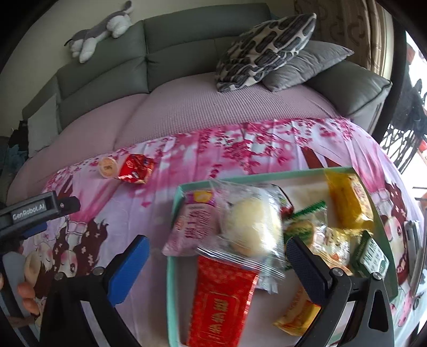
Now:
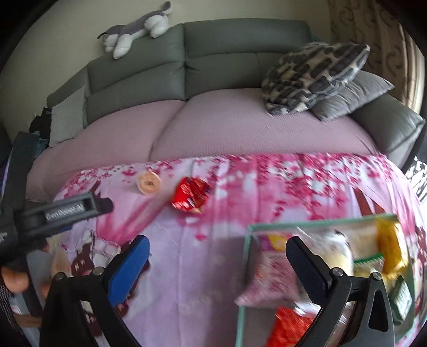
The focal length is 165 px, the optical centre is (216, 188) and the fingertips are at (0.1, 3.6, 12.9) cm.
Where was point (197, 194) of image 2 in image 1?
[140, 167]
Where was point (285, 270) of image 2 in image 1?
[202, 218]
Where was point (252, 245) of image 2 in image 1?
[181, 202]
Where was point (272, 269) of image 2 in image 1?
[190, 218]
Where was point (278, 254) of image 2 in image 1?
[198, 205]
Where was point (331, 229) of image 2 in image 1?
[268, 184]
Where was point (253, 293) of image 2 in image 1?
[175, 241]
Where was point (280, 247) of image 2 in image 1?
[201, 199]
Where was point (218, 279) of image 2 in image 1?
[157, 237]
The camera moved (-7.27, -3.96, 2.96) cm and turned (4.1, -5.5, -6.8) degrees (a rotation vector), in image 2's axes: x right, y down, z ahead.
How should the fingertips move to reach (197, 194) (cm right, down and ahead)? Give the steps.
Same point in image 1: (140, 167)
Lens distortion: too large to triangulate
Depth ≈ 23.6 cm
Right of the camera = (x - centre x) × depth / focal length = (197 - 216) × 23.6 / 165 = -2.7 cm
Down from the camera = (y - centre y) × depth / focal length = (194 - 188) × 23.6 / 165 = 0.9 cm
Offset = (right, down, depth) - fingertips = (-2.7, 0.9, 23.6) - (0.1, 3.6, 12.9) = (-2.8, -2.7, 10.7) cm
Would closing now pinch that exact spot? no
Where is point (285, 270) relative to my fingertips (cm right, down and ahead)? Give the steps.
Same point in image 1: (202, 218)
Lens distortion: too large to triangulate
Depth ≈ 14.2 cm
Right of the camera ≈ 7.0 cm
Down from the camera ≈ 8.4 cm
Offset = (right, down, depth) - fingertips = (7.0, 8.4, 14.2) - (0.1, 3.6, 12.9) = (6.9, 4.8, 1.3) cm
Would closing now pinch that exact spot? no
